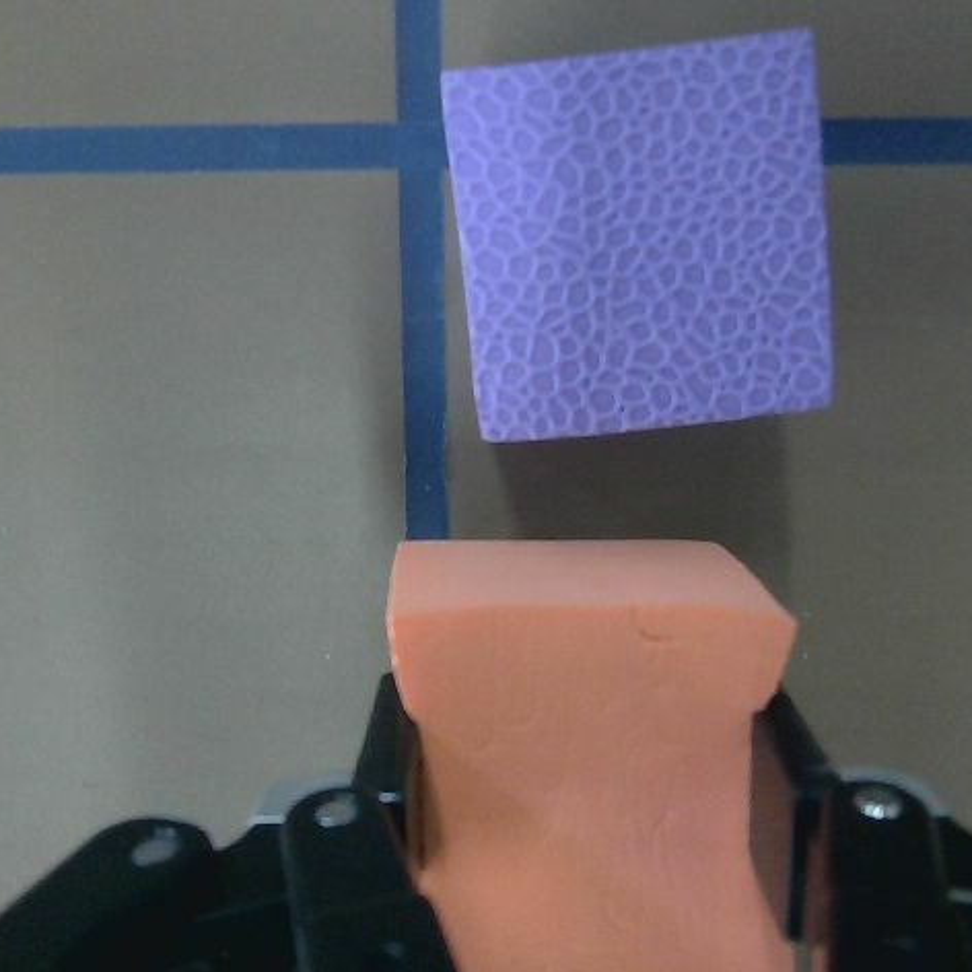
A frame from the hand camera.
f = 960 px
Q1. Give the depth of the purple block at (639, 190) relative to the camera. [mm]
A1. Depth: 151 millimeters.

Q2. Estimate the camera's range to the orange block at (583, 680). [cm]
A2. Roughly 14.3 centimeters.

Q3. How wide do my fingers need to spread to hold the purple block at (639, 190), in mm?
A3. I'd say 58 millimeters.

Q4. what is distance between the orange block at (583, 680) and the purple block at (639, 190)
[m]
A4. Best guess: 0.076 meters.

